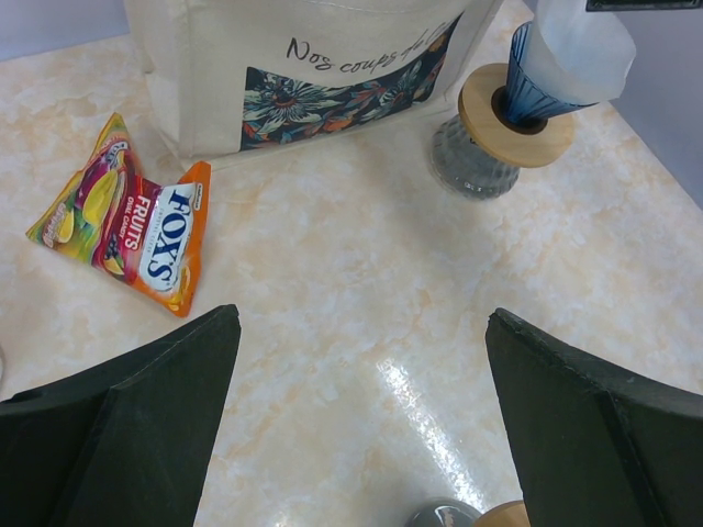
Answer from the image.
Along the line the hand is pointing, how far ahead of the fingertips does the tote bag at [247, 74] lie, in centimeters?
23.8 cm
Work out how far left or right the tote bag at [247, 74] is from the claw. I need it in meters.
left: 0.087 m
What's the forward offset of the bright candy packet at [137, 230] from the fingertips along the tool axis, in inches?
6.1 in
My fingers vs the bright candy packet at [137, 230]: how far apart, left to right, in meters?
left: 0.177 m
